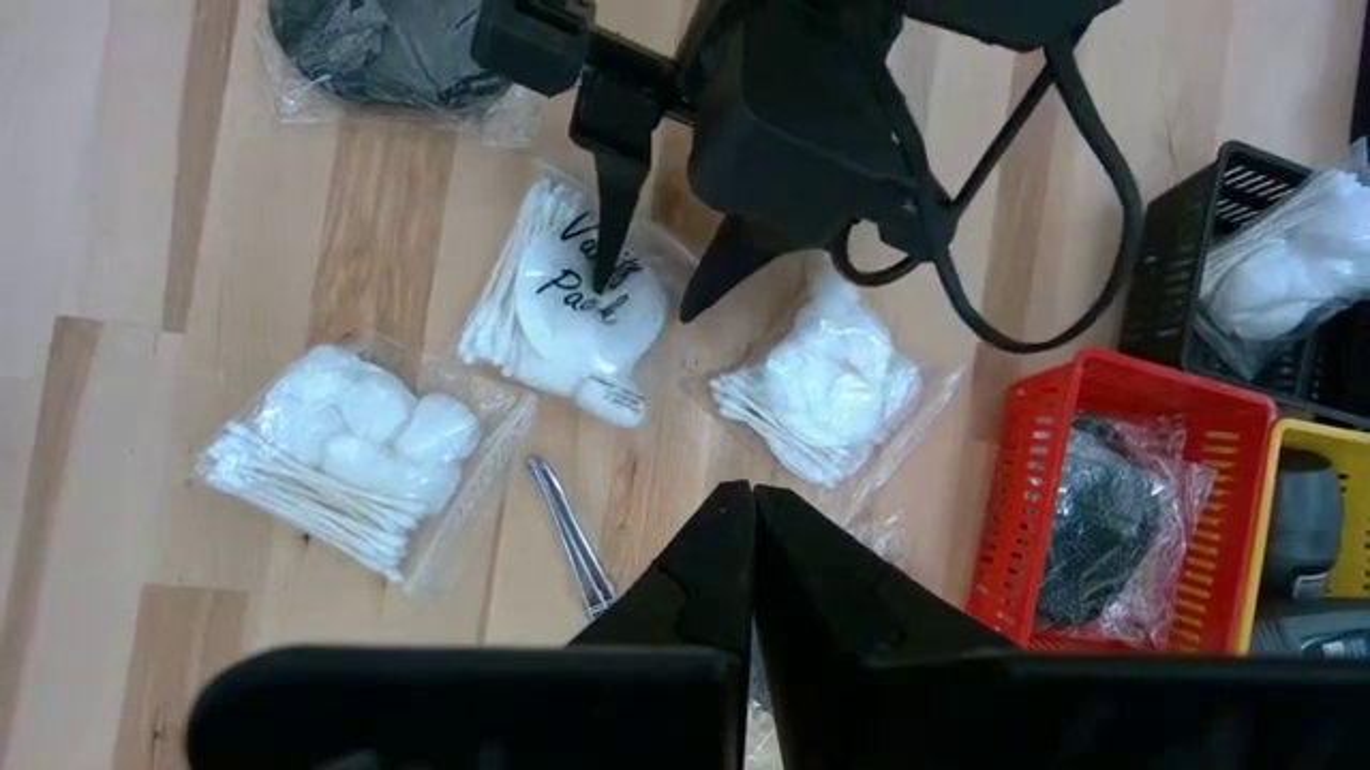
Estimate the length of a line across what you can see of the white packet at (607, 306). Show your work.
Real size ~ 7.7 cm
Edges: (500, 261), (666, 331)
Size in the image = sqrt((666 - 500)**2 + (331 - 261)**2) = 180 px
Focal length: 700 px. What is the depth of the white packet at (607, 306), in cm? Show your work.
Distance from the camera = focal length * real size / size in the image = 700 * 7.7 / 180 = 29.9 cm
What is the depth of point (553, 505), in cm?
30.3
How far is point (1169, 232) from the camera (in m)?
0.346
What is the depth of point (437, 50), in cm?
27.8
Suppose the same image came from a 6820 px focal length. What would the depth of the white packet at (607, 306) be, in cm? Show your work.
Distance from the camera = focal length * real size / size in the image = 6820 * 7.7 / 180 = 291.7 cm
